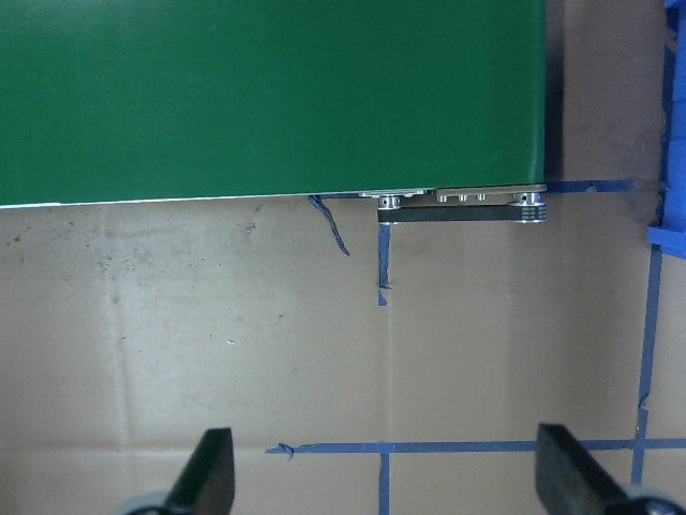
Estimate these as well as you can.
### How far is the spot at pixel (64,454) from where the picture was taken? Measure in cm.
48.1

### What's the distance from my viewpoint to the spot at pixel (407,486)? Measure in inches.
18.9

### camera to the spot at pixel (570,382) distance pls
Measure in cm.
45.6

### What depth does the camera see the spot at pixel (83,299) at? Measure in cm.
45.2

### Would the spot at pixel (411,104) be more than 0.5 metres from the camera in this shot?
No

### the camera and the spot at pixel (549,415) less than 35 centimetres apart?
No

